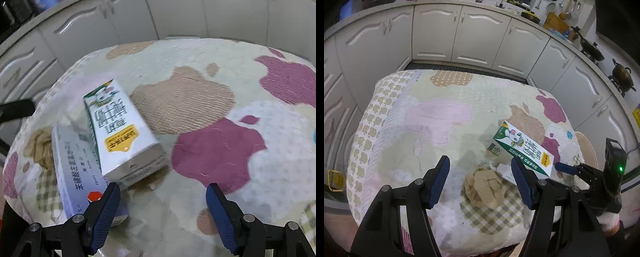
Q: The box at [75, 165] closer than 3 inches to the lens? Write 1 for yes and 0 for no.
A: 0
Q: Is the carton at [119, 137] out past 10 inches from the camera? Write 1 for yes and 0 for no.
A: 0
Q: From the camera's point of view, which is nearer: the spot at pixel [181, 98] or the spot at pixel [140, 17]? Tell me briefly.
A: Going with the spot at pixel [181, 98].
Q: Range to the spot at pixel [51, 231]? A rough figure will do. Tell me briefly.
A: About 2 inches.
